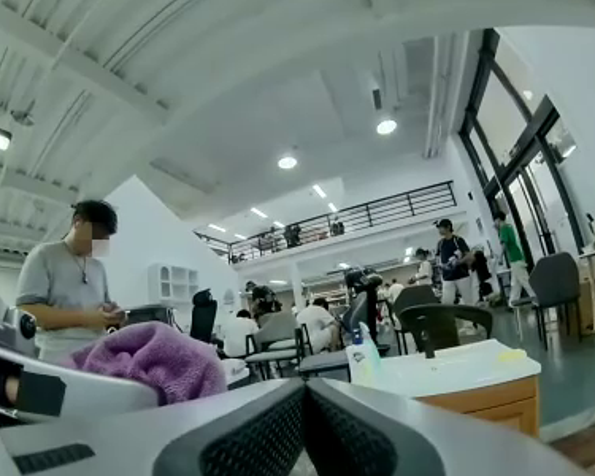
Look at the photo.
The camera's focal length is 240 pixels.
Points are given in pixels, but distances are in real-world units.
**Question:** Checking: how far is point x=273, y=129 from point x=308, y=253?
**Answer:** 3.35 m

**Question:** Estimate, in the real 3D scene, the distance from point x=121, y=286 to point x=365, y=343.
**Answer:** 3.89 m

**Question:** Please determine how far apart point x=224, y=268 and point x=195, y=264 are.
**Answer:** 1.08 m

